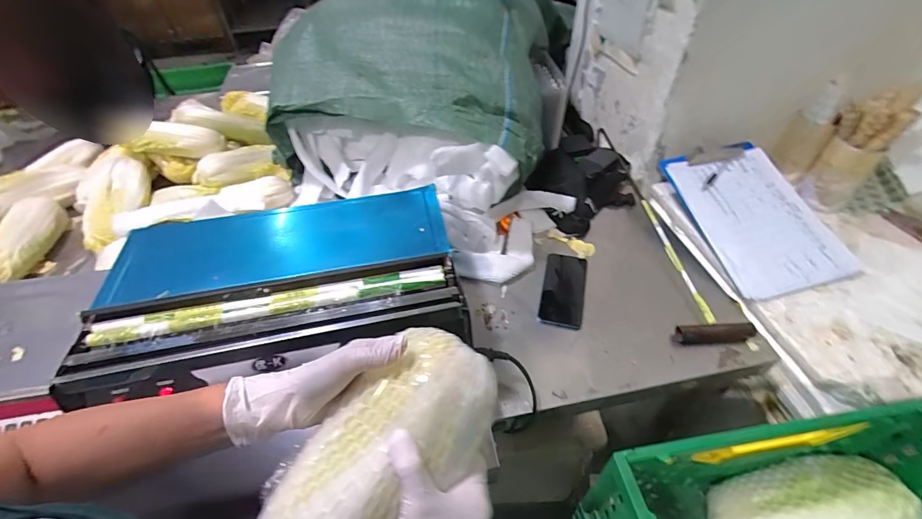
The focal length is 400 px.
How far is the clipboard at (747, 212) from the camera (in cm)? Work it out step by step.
Edges: (659, 163), (859, 270)
Physical size ≈ 44.1 cm
Size in pixels = √((859 - 659)² + (270 - 163)²) = 227 px
Distance = focal length · physical size / size in pixels = 400 · 44.1 / 227 = 77.7 cm
